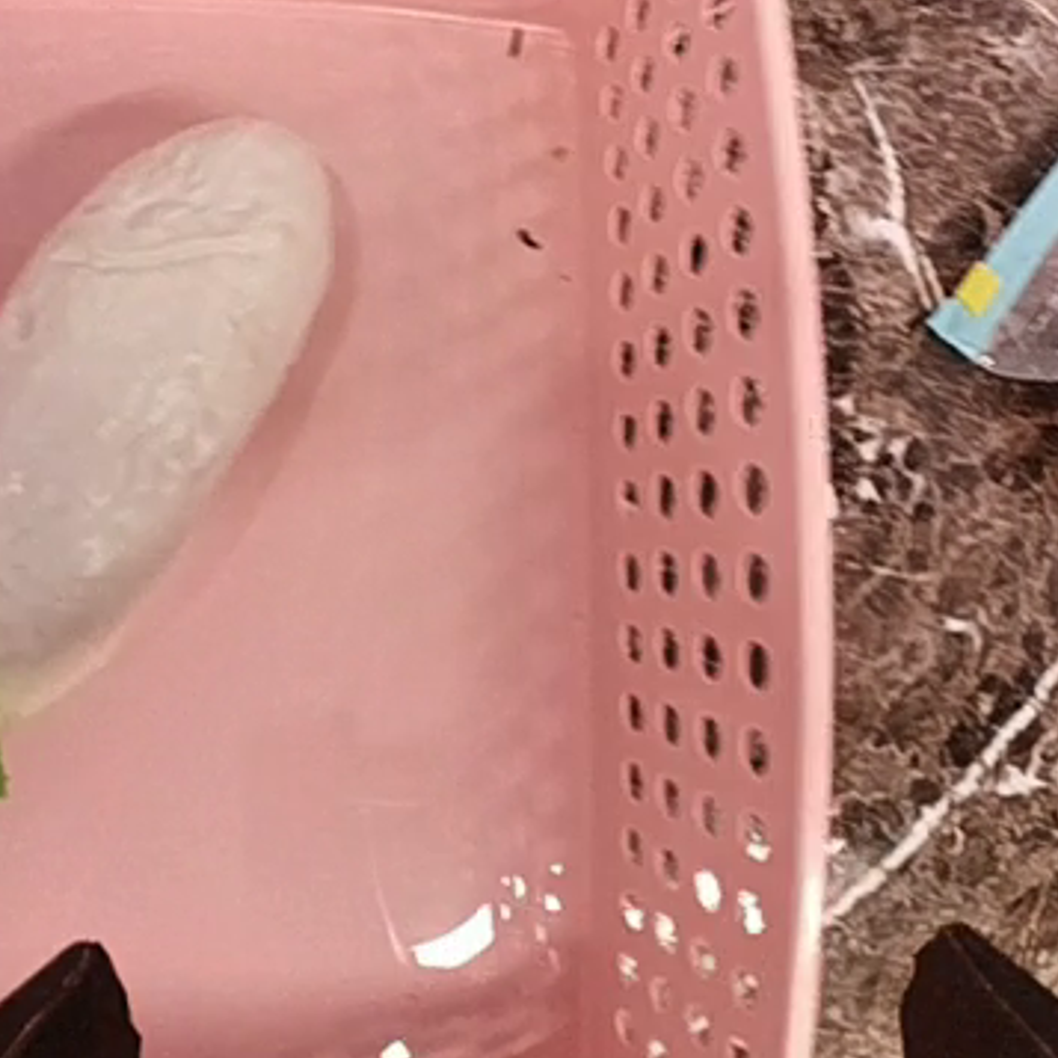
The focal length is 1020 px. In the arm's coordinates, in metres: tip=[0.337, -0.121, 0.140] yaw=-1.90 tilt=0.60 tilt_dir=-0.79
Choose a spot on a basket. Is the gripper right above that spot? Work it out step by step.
Basket: at (428, 813)
Going straight down, the gripper lands at: (348, 778)
Error right in the image ≈ 0.018 m
Error up in the image ≈ -0.009 m
Image right, in the arm's axes = (cos(yaw), sin(yaw)) = (cos(-1.90), sin(-1.90)) = (-0.323, -0.946)
Image up, in the arm's axes = (-sin(yaw), cos(yaw)) = (0.946, -0.323)
Move = error right × image right + error up × image up = 0.018 × (-0.323, -0.946) + (-0.009) × (0.946, -0.323) = (-0.014, -0.014) m
Goal = tip + move = (0.337, -0.121) + (-0.014, -0.014) = (0.323, -0.135) m
Length of the move = √((-0.014)² + (-0.014)²) = 0.01980 m
Lined up (within 0.02 m)? 0.01980 < 0.02, so yes
